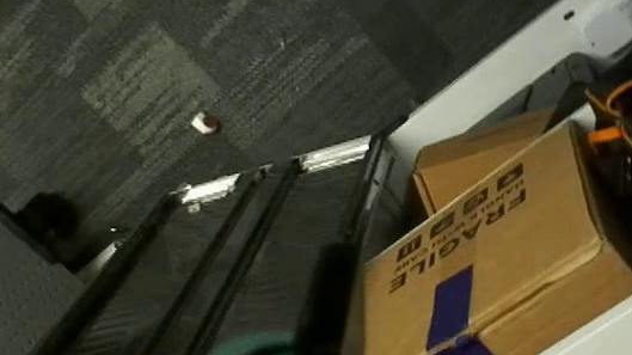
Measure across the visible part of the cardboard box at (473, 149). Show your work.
Physical size: about 18.5 cm
Endpoints: (417, 189), (526, 113)
Apparent size = sqrt((526 - 417)^2 + (189 - 113)^2) = 133 px
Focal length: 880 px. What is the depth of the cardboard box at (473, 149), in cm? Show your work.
Depth = focal length * physical size / apparent size = 880 * 18.5 / 133 = 122.4 cm
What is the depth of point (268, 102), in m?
1.741
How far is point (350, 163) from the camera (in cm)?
148.3
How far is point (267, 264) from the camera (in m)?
1.222
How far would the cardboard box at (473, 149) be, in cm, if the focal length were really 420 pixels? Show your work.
Depth = focal length * physical size / apparent size = 420 * 18.5 / 133 = 58.4 cm
